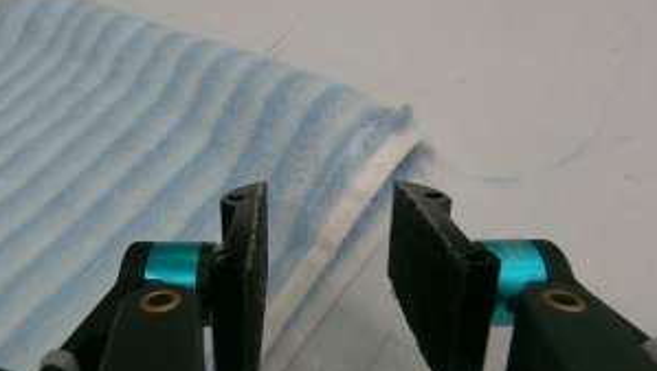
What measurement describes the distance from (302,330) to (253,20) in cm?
16.3

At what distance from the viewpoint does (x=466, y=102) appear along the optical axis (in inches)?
7.16

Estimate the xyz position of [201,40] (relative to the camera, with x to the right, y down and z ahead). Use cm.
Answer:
(-6.1, -6.9, 22.7)

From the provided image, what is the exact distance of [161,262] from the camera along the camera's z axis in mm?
76

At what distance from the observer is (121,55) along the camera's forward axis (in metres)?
0.233

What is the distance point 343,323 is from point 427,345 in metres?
0.050

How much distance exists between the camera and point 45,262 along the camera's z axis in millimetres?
158

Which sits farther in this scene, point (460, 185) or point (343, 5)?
point (343, 5)

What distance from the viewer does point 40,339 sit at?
140 millimetres

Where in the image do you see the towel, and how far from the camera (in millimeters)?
(34,130), 207 millimeters

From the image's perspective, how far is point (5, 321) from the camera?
0.145 metres

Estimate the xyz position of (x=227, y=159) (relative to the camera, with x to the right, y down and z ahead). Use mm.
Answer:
(-38, -10, 178)

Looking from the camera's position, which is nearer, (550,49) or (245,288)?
(245,288)

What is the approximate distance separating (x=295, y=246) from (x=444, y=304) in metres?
0.074

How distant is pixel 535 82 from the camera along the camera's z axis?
184 mm

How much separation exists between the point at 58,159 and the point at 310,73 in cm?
11.3

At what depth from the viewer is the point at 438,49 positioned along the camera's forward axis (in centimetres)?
20.3
